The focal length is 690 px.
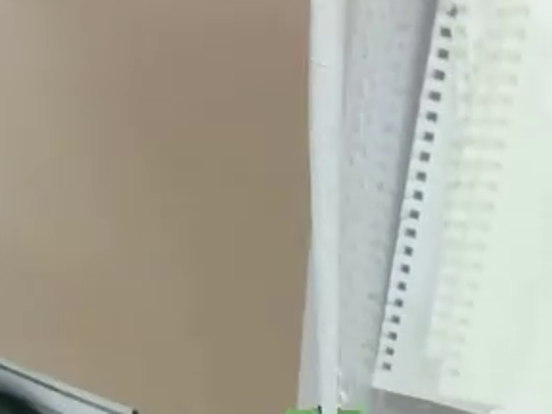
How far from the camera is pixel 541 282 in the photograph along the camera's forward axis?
26.4 cm

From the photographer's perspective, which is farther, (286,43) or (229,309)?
(229,309)

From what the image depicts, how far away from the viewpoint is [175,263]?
0.342 m

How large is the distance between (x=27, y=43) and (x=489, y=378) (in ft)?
0.914

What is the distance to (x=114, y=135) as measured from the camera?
0.335 metres

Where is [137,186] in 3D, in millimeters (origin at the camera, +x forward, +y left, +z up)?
(338, 68, 11)

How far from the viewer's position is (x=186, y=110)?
0.314 meters

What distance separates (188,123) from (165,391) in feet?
0.497

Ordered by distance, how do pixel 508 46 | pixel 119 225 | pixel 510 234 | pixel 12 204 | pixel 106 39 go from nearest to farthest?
pixel 508 46, pixel 510 234, pixel 106 39, pixel 119 225, pixel 12 204

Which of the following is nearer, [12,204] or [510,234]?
[510,234]

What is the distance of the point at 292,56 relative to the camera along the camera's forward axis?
0.287 metres

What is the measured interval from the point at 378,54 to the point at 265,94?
5.5 cm

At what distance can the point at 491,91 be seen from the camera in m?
0.252

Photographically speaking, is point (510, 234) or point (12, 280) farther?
point (12, 280)

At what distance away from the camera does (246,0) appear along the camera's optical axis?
0.943 feet

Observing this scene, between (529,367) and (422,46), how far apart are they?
0.141m

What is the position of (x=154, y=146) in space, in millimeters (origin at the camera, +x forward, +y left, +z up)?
(327, 58, 29)

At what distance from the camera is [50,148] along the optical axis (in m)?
0.354

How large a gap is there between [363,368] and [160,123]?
14.7 cm

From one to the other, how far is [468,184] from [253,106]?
0.098 metres

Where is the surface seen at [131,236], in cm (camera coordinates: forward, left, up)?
(34.9, 7.4, -1.4)

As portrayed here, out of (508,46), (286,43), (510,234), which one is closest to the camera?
(508,46)

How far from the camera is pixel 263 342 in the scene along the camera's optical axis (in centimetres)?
33.6
